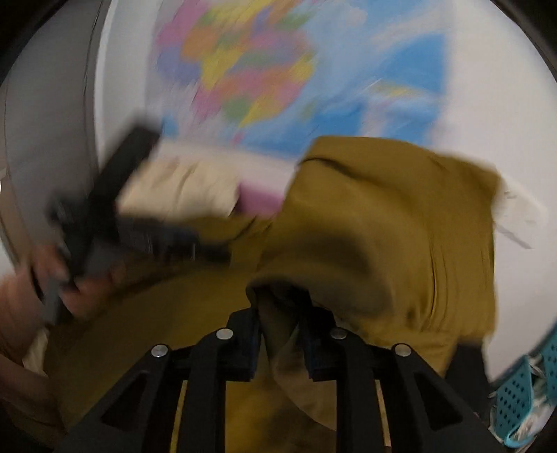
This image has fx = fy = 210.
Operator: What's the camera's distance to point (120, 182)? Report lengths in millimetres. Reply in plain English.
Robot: It's about 129 mm away.
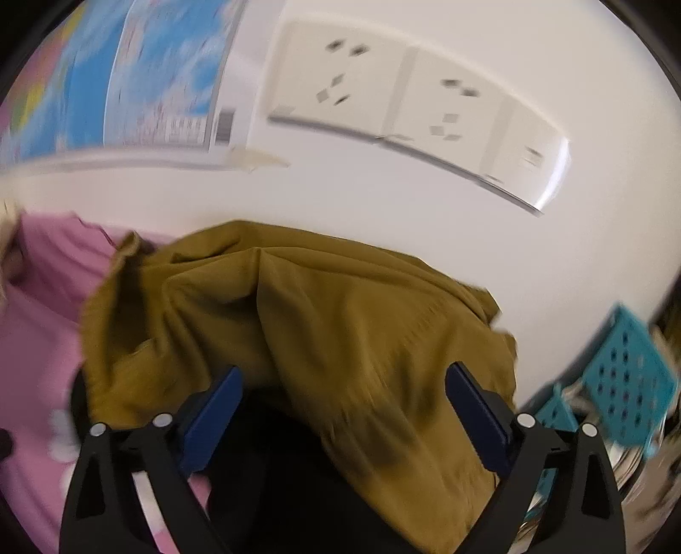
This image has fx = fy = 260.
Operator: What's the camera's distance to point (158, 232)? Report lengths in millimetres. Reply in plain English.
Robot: It's about 204 mm away.
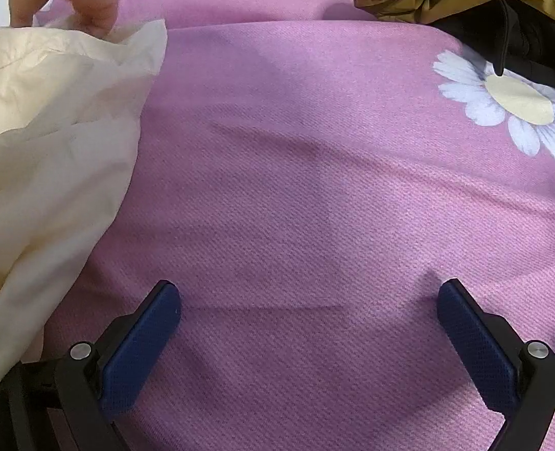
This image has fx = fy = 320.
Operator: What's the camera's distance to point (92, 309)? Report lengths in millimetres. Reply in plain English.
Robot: It's about 114 mm away.
